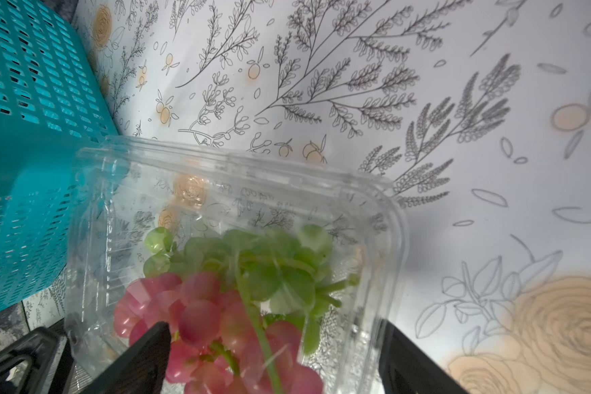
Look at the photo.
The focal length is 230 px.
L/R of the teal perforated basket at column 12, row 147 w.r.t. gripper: left
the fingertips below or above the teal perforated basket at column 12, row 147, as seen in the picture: below
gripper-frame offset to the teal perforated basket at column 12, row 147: left by 15.5 cm, then up by 5.6 cm, then forward by 7.2 cm
